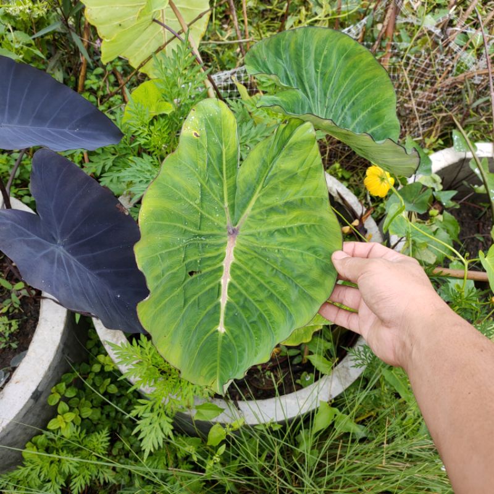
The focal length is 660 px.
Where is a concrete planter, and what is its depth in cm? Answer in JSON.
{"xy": [284, 401], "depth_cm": 102.6}
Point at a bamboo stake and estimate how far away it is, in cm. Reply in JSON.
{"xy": [461, 274], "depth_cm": 98.1}
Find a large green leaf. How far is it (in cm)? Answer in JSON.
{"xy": [234, 245], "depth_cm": 87.3}
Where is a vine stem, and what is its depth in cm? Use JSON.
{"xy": [433, 238], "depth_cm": 92.3}
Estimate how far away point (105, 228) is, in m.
0.92
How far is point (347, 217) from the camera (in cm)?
119.6
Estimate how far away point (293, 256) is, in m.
0.86
